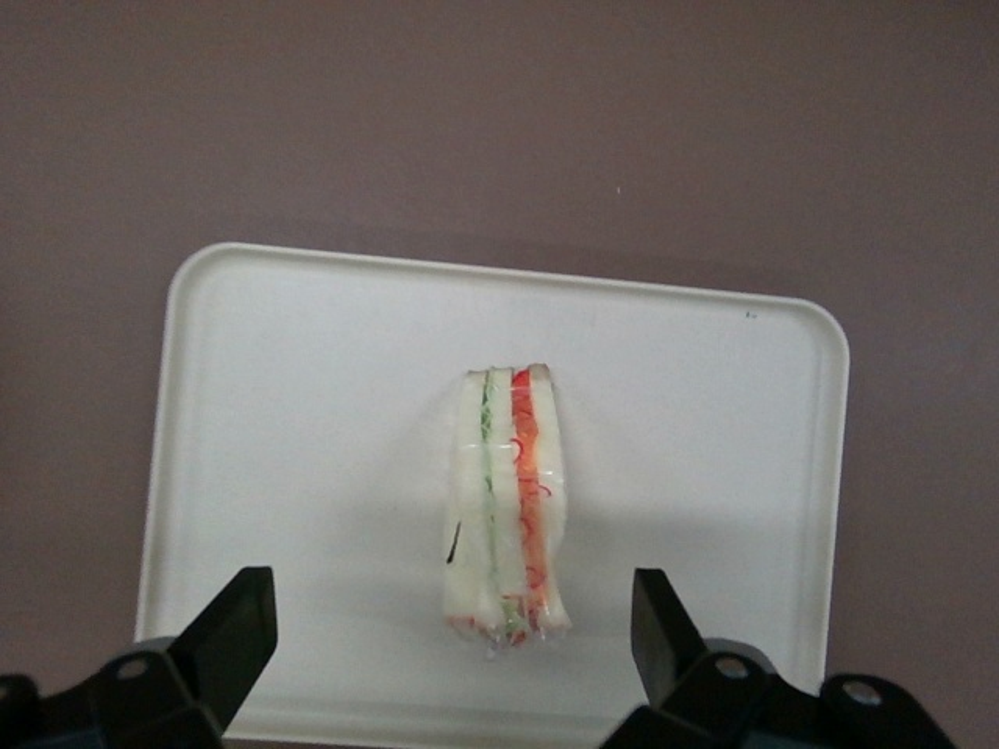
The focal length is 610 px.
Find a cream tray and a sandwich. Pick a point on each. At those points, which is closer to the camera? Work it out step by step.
Cream tray: pixel (297, 406), depth ~ 33.8 cm
Sandwich: pixel (508, 500), depth ~ 26.7 cm
Compare the depths: 26.7 < 33.8
Closer: sandwich
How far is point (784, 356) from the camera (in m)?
0.353
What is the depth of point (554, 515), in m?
0.269
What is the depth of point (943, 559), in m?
0.356
